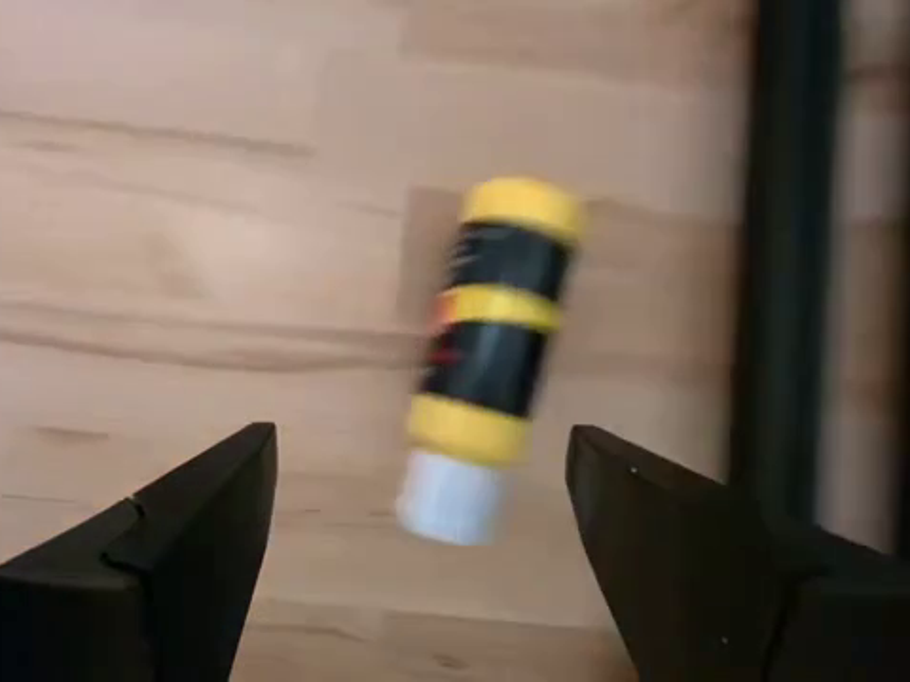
How wide does the yellow paint bottle measure? Answer in a sentence.

The yellow paint bottle measures 3.1 cm across.

I'm curious how long the yellow paint bottle is. Answer in a sentence.

Measured end to end, the yellow paint bottle is approximately 10.0 cm.

what depth is the yellow paint bottle at
Answer in a sentence.

The camera sees the yellow paint bottle at a depth of 16.2 cm.

Tell me the distance from the camera to the black frame rail. Answer in a sentence.

From the viewpoint of this photo, the black frame rail is 18.6 cm away.

